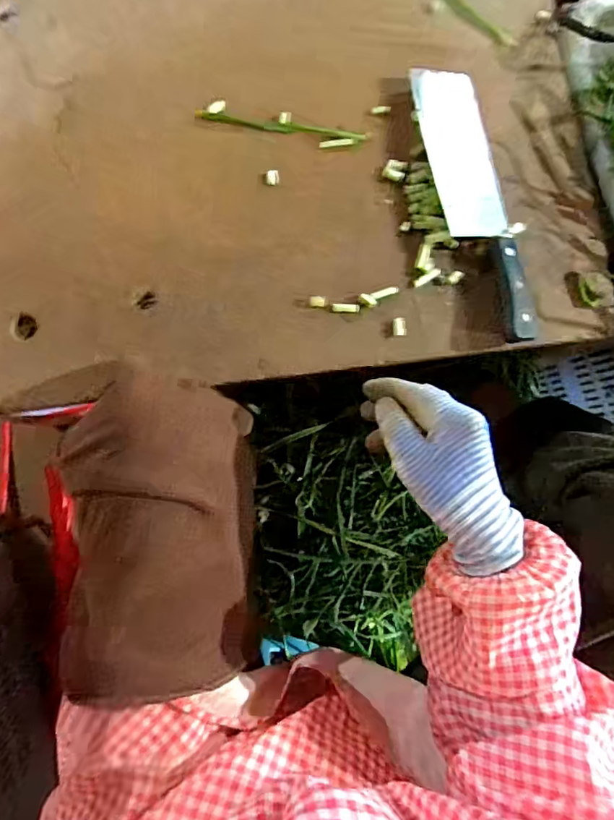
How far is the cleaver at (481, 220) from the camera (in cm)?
45.9
